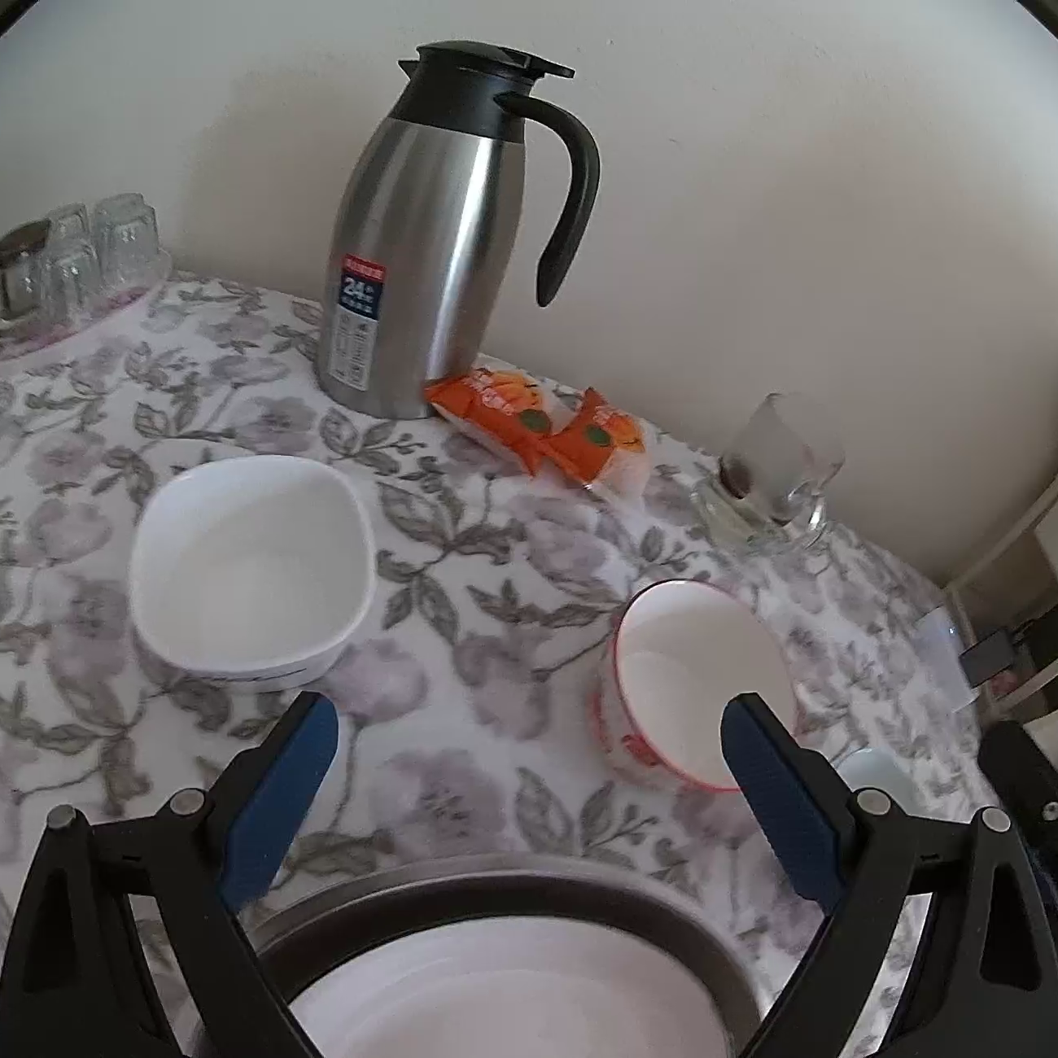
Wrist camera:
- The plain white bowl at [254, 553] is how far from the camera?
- about 245 mm
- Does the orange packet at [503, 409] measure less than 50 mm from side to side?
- no
